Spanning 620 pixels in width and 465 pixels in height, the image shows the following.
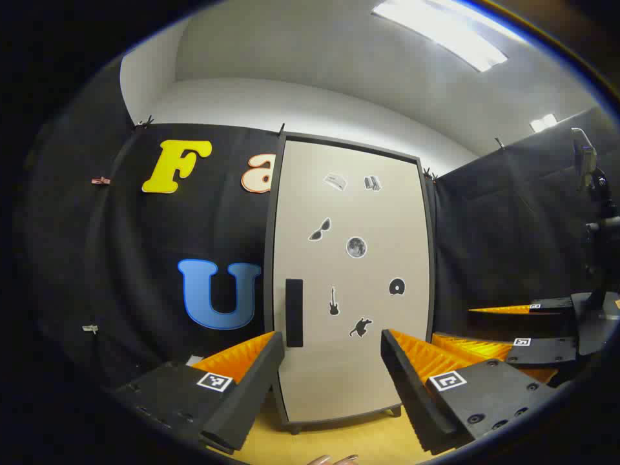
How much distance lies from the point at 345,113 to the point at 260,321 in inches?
64.18

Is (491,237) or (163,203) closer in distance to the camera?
(163,203)

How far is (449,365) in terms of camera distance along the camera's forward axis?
0.226 feet

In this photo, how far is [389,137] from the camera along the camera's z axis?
4.752 ft

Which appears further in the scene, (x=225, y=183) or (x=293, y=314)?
(x=225, y=183)

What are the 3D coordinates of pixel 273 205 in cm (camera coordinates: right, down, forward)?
(-7.4, -6.2, 40.8)

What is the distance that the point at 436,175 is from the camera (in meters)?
1.530

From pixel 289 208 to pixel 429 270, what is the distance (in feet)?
1.217

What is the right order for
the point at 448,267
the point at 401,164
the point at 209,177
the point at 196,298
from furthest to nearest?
1. the point at 448,267
2. the point at 209,177
3. the point at 196,298
4. the point at 401,164

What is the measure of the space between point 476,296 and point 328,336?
1055 millimetres

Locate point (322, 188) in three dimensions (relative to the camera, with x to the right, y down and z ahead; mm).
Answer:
(26, -107, 437)

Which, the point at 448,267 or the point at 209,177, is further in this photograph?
the point at 448,267

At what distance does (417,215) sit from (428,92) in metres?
1.997

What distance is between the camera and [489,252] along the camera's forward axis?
0.835 metres

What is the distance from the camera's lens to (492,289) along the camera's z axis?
75.9 cm

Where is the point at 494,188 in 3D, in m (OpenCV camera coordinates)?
(1.063, -0.302, 0.822)

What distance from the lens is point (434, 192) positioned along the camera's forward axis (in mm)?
1328

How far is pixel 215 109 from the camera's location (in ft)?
2.997

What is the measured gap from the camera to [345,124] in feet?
4.233

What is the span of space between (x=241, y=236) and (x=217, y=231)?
103mm

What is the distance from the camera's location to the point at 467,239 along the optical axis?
1005mm

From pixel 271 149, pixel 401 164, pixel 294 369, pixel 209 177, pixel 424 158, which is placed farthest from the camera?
pixel 424 158

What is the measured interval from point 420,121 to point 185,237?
8.430 ft
